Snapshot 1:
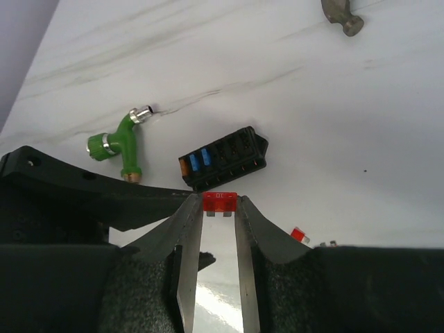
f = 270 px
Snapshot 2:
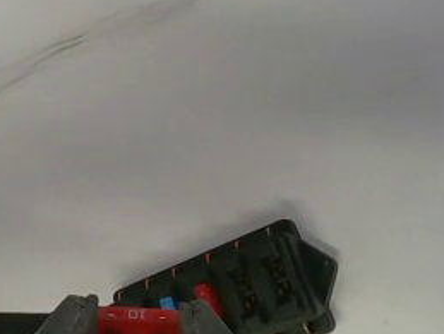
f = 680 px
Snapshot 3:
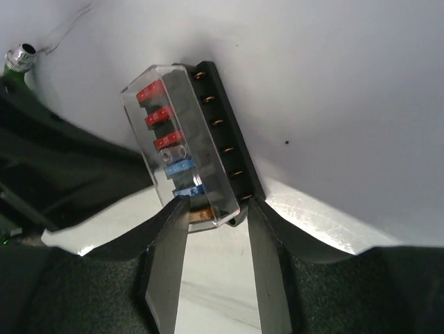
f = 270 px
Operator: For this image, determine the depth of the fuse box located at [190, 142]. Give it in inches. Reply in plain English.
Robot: It's 5.9 in away.
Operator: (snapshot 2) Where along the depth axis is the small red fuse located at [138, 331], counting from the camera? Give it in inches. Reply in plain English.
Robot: It's roughly 5.5 in from the lens.
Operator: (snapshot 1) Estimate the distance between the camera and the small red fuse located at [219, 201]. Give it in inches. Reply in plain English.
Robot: Roughly 5.6 in.
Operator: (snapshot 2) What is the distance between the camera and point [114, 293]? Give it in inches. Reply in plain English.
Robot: Roughly 12.5 in.
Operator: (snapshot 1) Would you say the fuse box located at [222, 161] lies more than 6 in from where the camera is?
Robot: Yes.
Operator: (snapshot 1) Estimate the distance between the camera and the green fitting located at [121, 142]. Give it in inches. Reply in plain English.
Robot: About 14.8 in.
